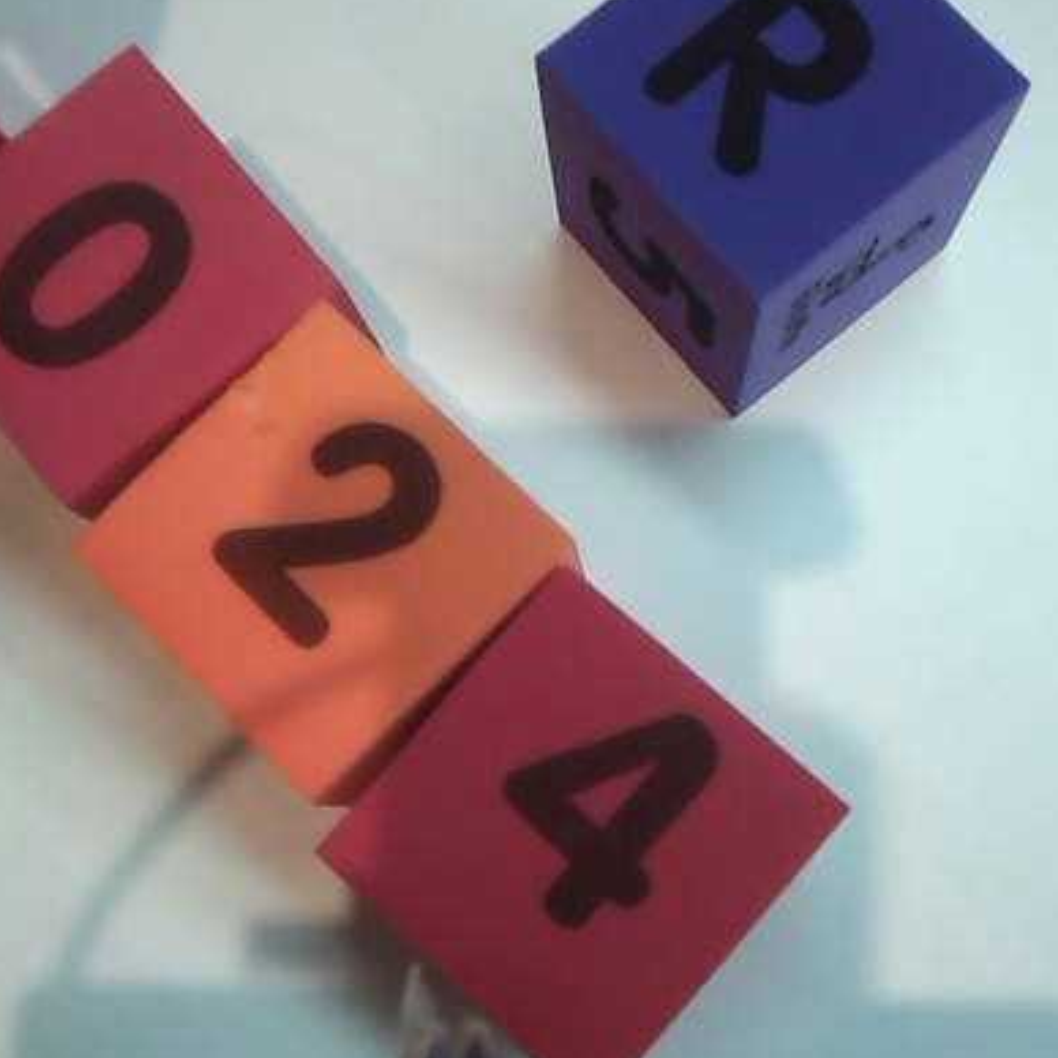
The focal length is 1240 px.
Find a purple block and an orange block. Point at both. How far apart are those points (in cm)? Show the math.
Purple block: at (778, 121), depth ≈ 17.7 cm
Orange block: at (323, 543), depth ≈ 17.0 cm
Offset in the image plane ≈ 8.8 cm
Depth offset = 17.7 - 17.0 = 0.7 cm
Total distance = sqrt(offset in the image plane^2 + depth offset^2) = sqrt(8.8^2 + 0.7^2) = 8.8 cm
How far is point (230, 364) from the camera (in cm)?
17.6
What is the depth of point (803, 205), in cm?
17.5
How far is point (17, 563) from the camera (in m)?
0.225
